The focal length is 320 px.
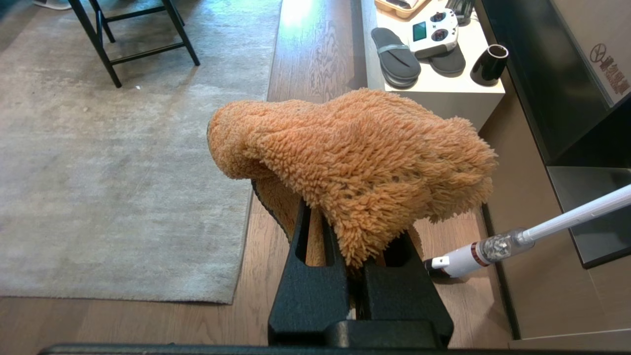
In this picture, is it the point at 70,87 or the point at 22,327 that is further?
the point at 70,87

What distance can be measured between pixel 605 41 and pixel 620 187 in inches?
16.32

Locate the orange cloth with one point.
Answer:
[355, 157]

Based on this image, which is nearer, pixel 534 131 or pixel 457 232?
pixel 534 131

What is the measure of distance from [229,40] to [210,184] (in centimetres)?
91.7

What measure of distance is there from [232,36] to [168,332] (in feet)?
4.92

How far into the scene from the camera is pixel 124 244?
116.9cm

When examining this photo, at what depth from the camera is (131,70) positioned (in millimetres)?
1628

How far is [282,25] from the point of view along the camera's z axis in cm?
181.9

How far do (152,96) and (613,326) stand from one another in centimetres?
182.9

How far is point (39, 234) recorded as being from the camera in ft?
3.90

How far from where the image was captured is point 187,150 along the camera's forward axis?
137.8 cm

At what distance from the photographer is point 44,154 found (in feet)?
4.48

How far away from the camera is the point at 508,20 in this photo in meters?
1.08

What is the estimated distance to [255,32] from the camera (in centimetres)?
178.2

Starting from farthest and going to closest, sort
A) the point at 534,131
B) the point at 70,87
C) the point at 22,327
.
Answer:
1. the point at 70,87
2. the point at 22,327
3. the point at 534,131

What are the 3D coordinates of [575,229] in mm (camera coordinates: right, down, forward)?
(661, 125, 770)

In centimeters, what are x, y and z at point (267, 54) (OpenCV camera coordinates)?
(-24.0, -67.6, 169.0)
